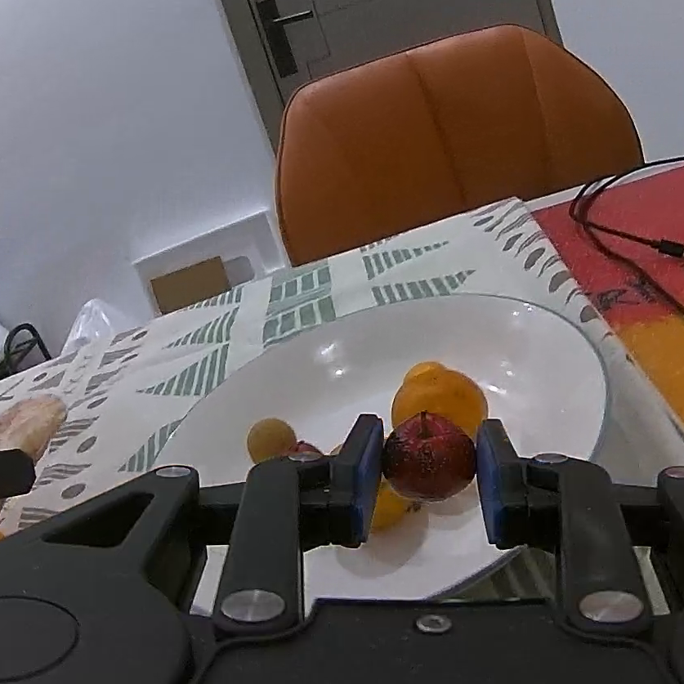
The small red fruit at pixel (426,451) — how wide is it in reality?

19 millimeters

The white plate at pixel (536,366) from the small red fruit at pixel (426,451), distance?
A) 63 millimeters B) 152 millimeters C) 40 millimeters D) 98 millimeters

B)

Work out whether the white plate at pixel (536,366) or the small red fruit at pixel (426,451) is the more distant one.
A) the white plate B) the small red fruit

A)

